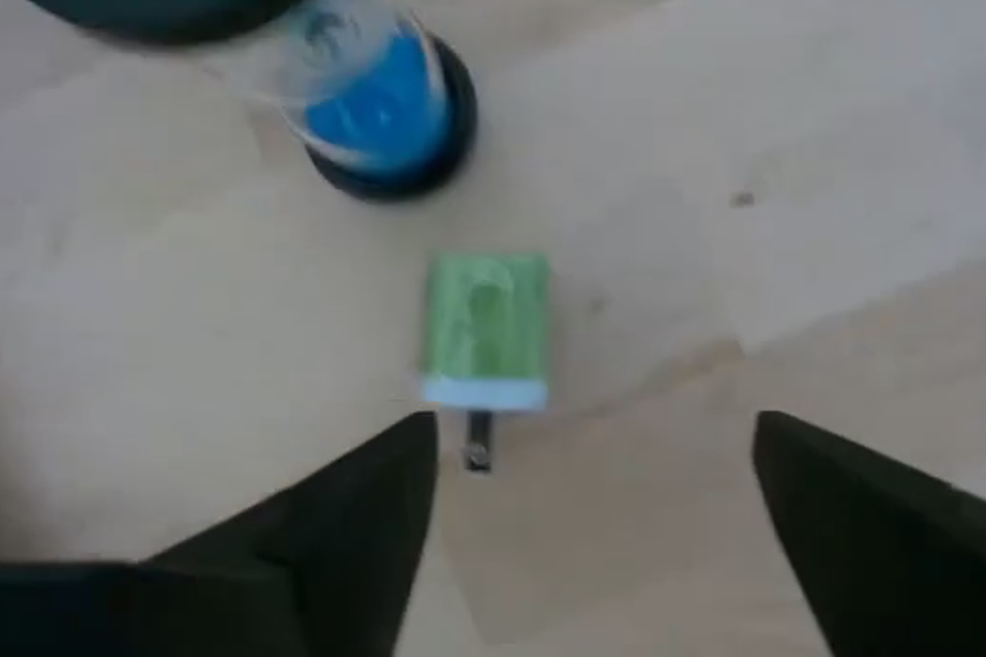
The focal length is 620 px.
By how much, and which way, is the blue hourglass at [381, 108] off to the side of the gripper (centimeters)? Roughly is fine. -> Roughly 4 cm left for the blue hourglass at [381, 108].
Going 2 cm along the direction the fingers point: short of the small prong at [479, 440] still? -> yes
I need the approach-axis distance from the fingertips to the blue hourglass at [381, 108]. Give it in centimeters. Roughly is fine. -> Approximately 4 cm.
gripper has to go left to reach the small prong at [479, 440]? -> yes
